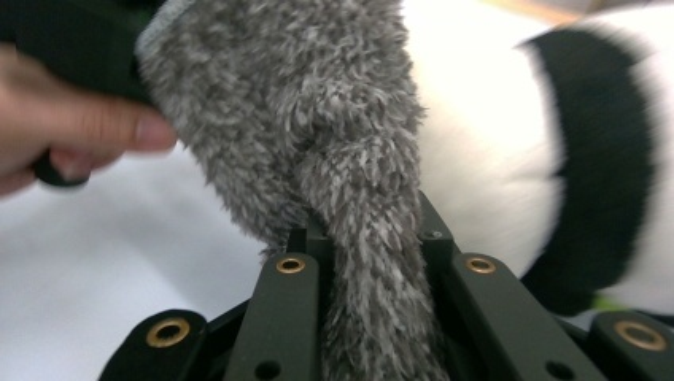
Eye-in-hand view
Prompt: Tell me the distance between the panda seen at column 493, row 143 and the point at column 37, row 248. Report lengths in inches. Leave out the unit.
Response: 12.1

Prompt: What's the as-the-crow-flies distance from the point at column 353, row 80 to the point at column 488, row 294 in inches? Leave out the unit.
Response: 2.0

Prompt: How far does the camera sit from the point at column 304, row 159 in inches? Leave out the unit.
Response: 3.3

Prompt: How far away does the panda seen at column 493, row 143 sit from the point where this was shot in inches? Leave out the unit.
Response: 5.2

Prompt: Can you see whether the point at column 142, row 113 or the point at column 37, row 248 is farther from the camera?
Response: point at column 37, row 248

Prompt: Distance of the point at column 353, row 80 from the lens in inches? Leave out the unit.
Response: 3.0

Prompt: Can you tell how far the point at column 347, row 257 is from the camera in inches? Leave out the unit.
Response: 2.8

